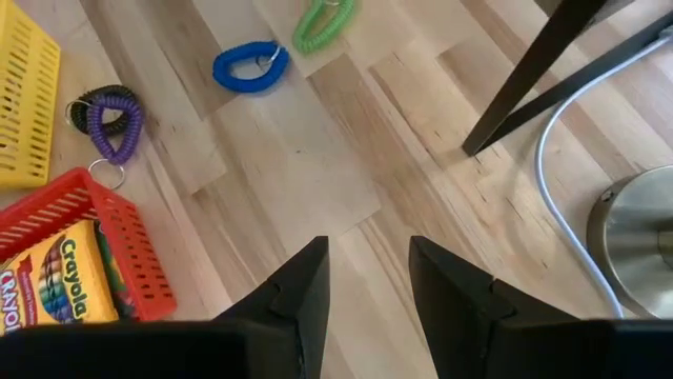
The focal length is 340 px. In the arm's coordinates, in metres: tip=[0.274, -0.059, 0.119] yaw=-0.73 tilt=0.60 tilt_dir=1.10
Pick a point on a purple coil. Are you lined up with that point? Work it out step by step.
Purple coil: at (103, 101)
Going straight down, the gripper lands at: (391, 257)
Gap right in the image: about -0.217 m
Gap up in the image: about 0.116 m
Image right, in the arm's axes = (cos(yaw), sin(yaw)) = (cos(-0.73), sin(-0.73)) = (0.745, -0.667)
Image up, in the arm's axes = (-sin(yaw), cos(yaw)) = (0.667, 0.745)
Move = gap right * image right + gap up * image up = -0.217 * (0.745, -0.667) + 0.116 * (0.667, 0.745) = (-0.084, 0.231) m
Target = tip + move = (0.274, -0.059) + (-0.084, 0.231) = (0.190, 0.172) m
Distance to move = sqrt((-0.084)^2 + 0.231^2) = 0.246 m
Lined up (within 0.02 m)? 0.246 >= 0.02, so no
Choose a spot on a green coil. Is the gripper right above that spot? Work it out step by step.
Green coil: at (309, 41)
Going straight down, the gripper lands at: (391, 257)
Gap right in the image: about -0.059 m
Gap up in the image: about 0.167 m
Image right, in the arm's axes = (cos(yaw), sin(yaw)) = (cos(-0.73), sin(-0.73)) = (0.745, -0.667)
Image up, in the arm's axes = (-sin(yaw), cos(yaw)) = (0.667, 0.745)
Move = gap right * image right + gap up * image up = -0.059 * (0.745, -0.667) + 0.167 * (0.667, 0.745) = (0.067, 0.164) m
Target = tip + move = (0.274, -0.059) + (0.067, 0.164) = (0.341, 0.105) m
Distance to move = sqrt(0.067^2 + 0.164^2) = 0.177 m
Lined up (within 0.02 m)? 0.177 >= 0.02, so no
